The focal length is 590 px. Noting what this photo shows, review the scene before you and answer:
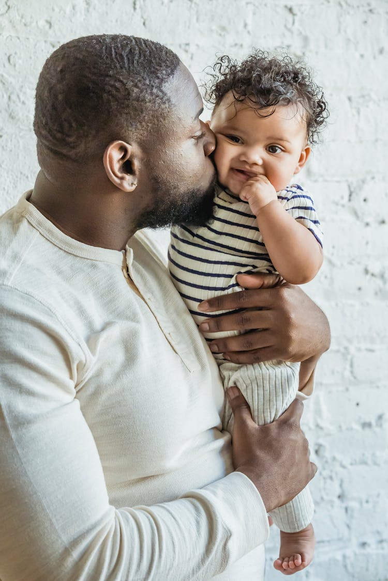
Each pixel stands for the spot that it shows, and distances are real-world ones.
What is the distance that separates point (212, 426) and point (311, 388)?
14.5 inches

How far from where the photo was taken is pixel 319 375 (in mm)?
1730

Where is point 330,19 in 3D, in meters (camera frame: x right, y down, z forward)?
(0.37, -0.74, 1.61)

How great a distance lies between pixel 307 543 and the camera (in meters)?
1.18

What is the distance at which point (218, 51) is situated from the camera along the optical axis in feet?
4.97

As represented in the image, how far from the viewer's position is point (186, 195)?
3.29 feet

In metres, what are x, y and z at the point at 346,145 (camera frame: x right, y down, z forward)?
(0.43, -0.41, 1.67)

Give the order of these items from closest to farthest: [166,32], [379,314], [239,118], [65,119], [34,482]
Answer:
[34,482] → [65,119] → [239,118] → [166,32] → [379,314]

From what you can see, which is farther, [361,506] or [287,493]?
[361,506]

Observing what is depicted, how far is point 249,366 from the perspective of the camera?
1.09 meters

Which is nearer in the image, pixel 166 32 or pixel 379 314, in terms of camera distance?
pixel 166 32

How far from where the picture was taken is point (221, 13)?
1521mm

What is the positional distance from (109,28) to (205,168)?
63 centimetres

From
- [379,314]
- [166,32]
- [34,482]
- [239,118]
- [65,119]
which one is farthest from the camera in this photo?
[379,314]

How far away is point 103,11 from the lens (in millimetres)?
1429

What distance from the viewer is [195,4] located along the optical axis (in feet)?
4.91

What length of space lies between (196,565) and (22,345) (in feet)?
1.27

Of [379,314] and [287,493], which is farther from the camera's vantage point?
[379,314]

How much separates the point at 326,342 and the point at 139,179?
0.53 metres

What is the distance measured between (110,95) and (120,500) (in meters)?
0.61

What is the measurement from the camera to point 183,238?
1.14 metres

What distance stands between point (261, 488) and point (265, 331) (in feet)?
0.93

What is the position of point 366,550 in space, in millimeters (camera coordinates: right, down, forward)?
(541, 817, 1858)
